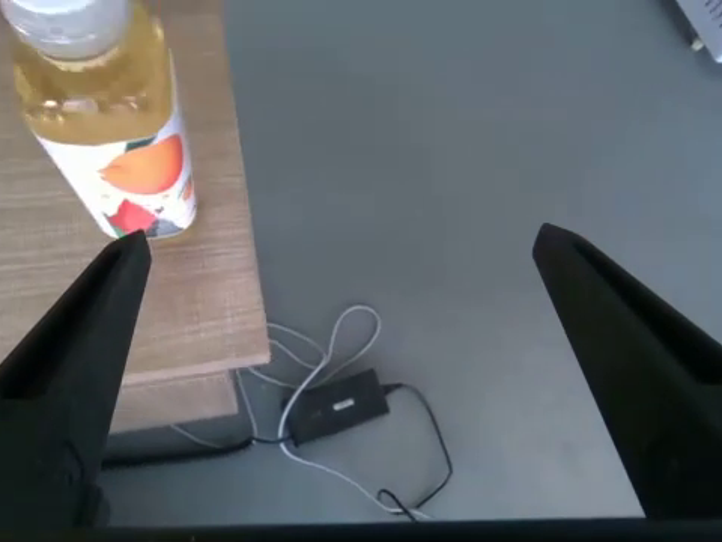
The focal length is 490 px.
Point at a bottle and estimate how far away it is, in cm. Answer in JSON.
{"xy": [89, 50], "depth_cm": 16.8}
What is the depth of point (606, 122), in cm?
136.8
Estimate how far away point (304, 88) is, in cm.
128.2
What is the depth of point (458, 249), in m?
1.16
